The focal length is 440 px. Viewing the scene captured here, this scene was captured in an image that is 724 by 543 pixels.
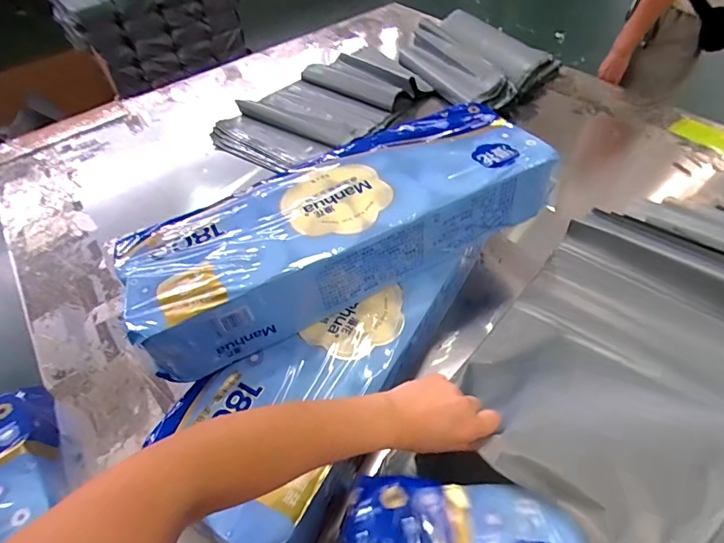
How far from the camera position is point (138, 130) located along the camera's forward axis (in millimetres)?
1149

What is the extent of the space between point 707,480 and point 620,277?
0.32 metres

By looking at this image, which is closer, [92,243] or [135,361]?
[135,361]

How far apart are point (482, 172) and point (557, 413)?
0.32 meters

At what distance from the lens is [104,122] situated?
3.807 ft

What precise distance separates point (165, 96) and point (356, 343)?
1.07m

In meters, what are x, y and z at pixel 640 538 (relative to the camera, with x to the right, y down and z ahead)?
(0.268, 0.257, 0.426)

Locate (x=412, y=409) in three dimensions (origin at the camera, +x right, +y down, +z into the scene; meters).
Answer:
(0.046, 0.127, 0.405)

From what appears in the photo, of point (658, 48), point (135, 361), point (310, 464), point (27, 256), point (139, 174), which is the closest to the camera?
point (310, 464)

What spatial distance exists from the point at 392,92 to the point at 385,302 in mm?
717

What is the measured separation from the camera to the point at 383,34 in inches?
60.40

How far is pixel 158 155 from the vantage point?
1.08 m

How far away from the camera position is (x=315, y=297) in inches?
21.68

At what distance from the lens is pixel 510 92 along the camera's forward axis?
41.46 inches

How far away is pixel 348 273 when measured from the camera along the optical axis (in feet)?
1.80

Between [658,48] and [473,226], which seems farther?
[658,48]

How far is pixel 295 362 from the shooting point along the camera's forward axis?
54.2 centimetres

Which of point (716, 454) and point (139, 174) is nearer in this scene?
point (716, 454)

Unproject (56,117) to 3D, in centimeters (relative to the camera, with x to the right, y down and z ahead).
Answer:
(-81.8, -41.1, 118.3)

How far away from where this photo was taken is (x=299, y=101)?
3.849ft

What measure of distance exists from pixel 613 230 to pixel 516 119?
1.648 feet

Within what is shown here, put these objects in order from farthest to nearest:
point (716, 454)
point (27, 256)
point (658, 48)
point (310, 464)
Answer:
1. point (658, 48)
2. point (27, 256)
3. point (716, 454)
4. point (310, 464)

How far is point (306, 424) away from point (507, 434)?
208mm
